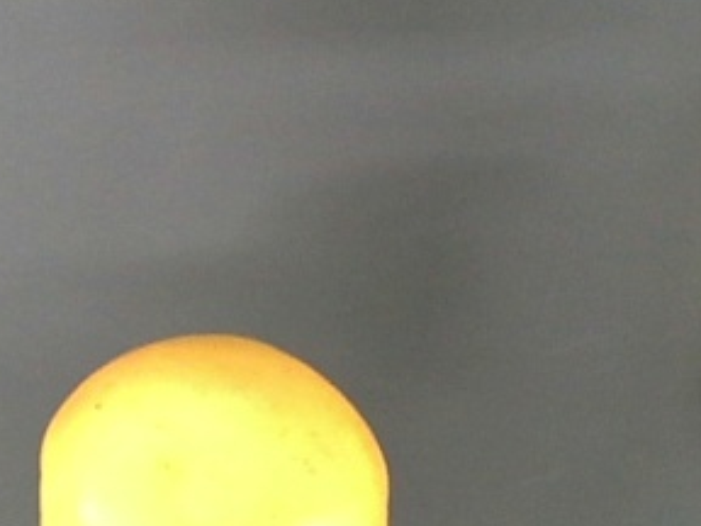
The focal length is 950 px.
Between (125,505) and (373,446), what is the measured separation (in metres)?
0.038

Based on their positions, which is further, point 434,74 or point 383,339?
point 383,339

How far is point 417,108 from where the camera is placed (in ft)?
0.985

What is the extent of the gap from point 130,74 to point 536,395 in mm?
191

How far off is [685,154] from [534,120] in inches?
2.15

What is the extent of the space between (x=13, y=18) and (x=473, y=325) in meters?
0.184

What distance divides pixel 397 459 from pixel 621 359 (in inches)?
3.62

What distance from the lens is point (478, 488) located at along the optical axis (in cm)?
37.8

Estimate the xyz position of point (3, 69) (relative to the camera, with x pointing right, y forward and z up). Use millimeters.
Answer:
(-102, 273, 57)

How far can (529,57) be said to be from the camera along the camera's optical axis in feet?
0.979

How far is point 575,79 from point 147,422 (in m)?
0.216

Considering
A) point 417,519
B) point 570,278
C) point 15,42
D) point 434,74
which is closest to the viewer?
point 15,42

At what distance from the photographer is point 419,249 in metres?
0.324

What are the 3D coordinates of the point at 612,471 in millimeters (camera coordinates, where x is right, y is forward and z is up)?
(105, 384, -84)

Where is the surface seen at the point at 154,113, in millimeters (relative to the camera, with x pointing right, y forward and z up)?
(-60, 287, 46)

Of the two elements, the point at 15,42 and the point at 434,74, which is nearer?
the point at 15,42

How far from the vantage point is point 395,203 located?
31.4 centimetres

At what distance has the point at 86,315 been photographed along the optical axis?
315 mm

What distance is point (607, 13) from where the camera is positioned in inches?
11.64

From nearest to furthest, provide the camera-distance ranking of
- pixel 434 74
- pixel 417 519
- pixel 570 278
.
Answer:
pixel 434 74
pixel 570 278
pixel 417 519

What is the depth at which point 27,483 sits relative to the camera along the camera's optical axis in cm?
34.4

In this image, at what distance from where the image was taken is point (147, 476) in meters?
0.125

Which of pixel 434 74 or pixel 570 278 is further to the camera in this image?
pixel 570 278
